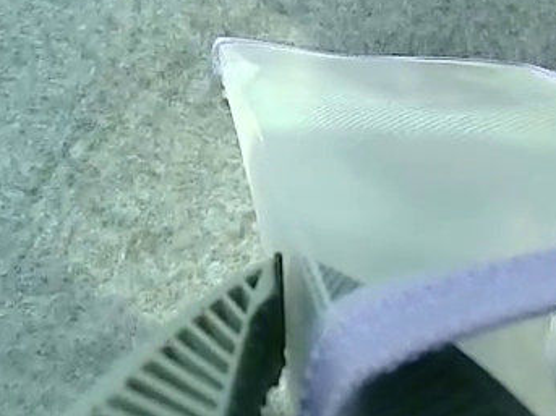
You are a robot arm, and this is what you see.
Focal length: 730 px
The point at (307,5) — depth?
29.2 centimetres from the camera.

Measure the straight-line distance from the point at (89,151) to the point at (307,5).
Around 10.2 centimetres, point to point.

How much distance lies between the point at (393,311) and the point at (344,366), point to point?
1.0 centimetres

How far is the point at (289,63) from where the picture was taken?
Estimated at 28.0 centimetres.

